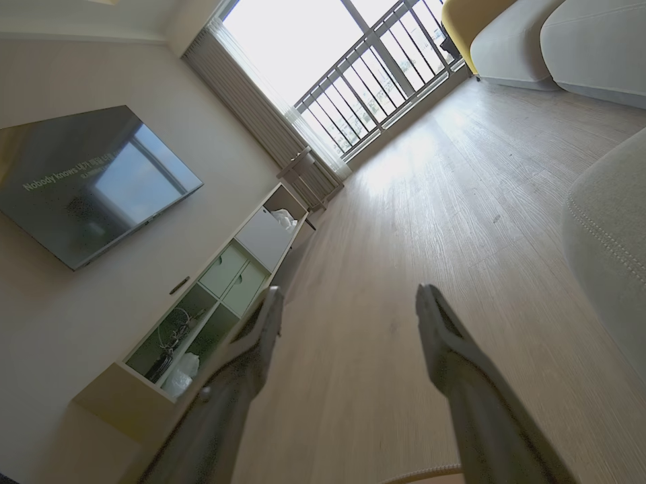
The distance between the lens and the wall television at pixel (x=71, y=177) is 1.68 metres.
Relative to the camera, the spot at pixel (x=628, y=423) sits at a depth of 0.45 metres.
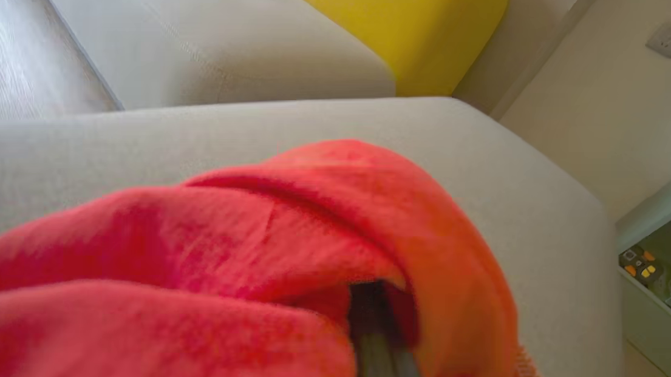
The distance between the lens and the spot at pixel (x=271, y=64) is 0.46 metres.
Relative to the camera, the spot at pixel (x=296, y=39) sits at a depth of 0.53 metres.
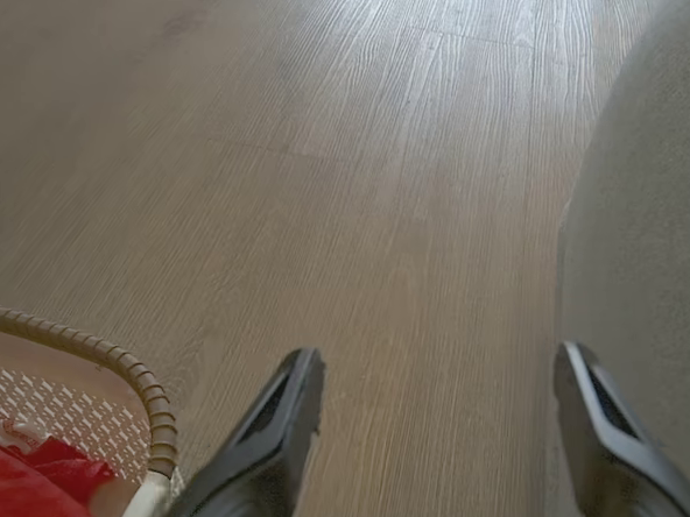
The distance between the lens and the spot at pixel (x=458, y=157) is 0.60 metres.
Relative to the camera, the spot at pixel (x=525, y=430) sits at a depth of 0.42 metres.
